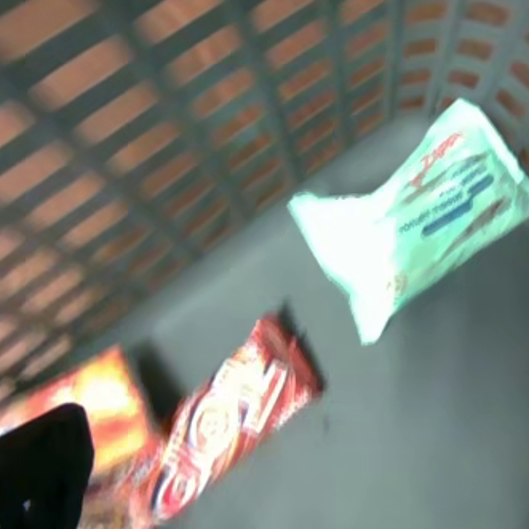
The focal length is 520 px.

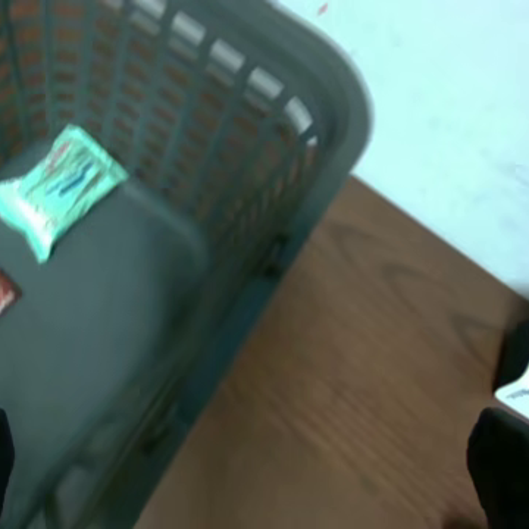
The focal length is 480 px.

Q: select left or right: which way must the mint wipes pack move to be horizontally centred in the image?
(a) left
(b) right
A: (b)
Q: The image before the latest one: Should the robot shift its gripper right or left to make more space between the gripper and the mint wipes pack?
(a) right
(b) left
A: (b)
